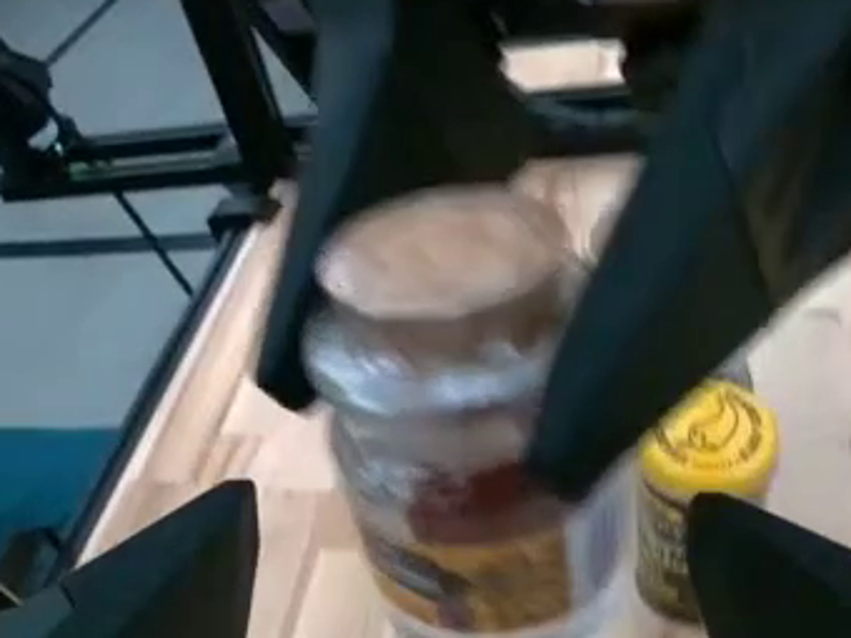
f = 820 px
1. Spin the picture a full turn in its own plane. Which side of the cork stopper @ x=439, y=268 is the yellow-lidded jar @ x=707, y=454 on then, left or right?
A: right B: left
A
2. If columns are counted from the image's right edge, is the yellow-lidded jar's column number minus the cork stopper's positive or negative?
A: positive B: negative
B
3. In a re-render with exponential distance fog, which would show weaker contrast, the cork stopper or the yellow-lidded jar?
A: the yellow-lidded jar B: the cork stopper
A
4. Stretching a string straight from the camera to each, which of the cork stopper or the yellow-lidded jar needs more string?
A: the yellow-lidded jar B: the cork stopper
A
